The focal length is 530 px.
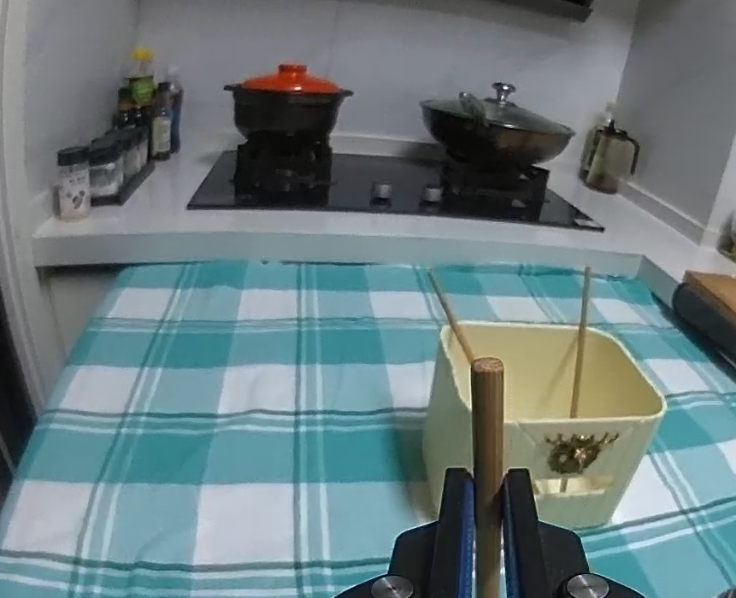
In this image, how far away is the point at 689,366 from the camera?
2.030 feet

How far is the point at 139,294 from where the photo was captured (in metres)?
0.672

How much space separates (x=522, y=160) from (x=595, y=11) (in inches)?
23.64

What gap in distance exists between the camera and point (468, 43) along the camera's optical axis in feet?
3.893

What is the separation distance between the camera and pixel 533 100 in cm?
126.6

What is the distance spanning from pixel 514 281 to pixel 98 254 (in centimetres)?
64.2

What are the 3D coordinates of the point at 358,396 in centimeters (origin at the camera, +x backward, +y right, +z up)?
(-52.5, -1.1, -9.7)

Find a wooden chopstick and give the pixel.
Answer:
[487,443]

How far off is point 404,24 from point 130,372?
101.2 cm

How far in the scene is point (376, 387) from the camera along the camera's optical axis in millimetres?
539

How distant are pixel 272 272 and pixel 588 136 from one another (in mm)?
1017

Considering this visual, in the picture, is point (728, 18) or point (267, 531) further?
point (728, 18)

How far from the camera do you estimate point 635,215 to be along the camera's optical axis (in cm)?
108.4

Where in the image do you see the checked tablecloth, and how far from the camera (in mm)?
[214,435], 458 mm

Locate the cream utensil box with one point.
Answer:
(543,439)

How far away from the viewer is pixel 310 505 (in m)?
0.396

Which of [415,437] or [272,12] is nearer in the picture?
[415,437]

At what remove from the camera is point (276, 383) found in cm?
53.2

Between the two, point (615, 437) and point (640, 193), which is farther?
point (640, 193)

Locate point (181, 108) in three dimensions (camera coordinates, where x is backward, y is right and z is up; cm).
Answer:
(-117.7, -46.9, 46.0)
